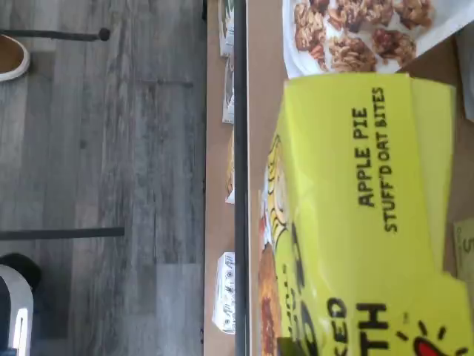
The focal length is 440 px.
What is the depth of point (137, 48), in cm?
108.4
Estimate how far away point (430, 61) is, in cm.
31.2
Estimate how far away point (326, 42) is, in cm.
24.6
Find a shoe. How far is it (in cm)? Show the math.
Location: (13, 53)
Edge pixels: (15, 39), (15, 77)
Apparent size = 77 − 39 = 38 px
Actual size ≈ 8.5 cm
Distance = focal length × actual size ÷ apparent size = 440 × 8.5 ÷ 38 = 98.4 cm
